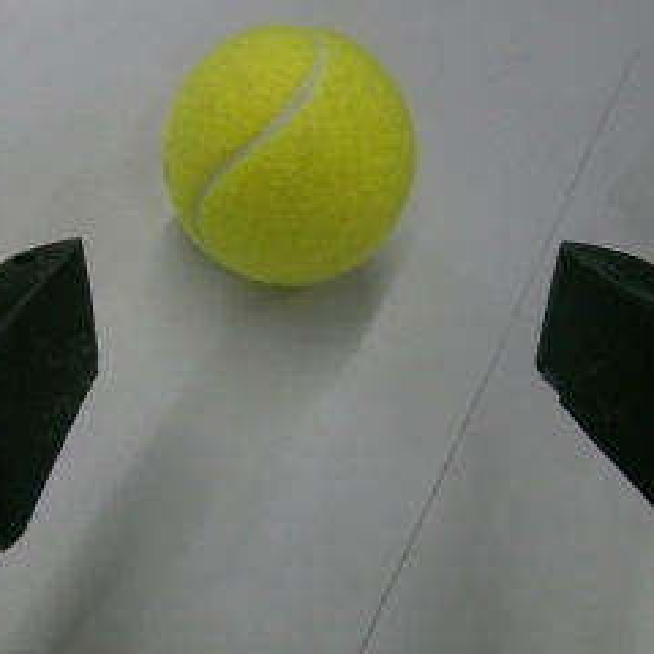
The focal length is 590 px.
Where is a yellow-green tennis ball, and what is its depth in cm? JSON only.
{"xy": [290, 151], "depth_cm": 13.1}
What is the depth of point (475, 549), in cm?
15.3
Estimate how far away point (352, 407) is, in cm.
16.5
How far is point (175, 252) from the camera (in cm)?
17.8
